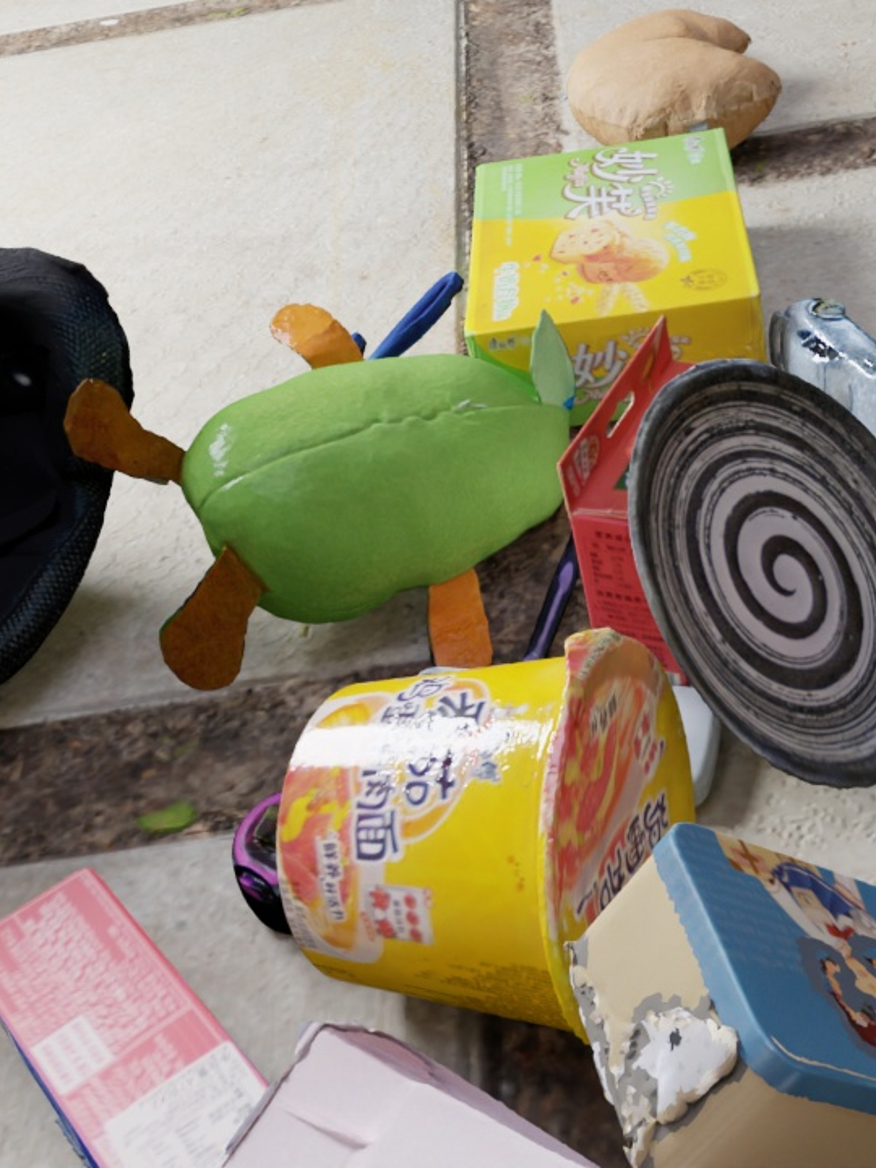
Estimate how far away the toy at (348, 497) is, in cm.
70.4
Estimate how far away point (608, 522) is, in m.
0.617
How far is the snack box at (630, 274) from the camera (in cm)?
85.8
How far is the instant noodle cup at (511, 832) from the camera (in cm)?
52.3
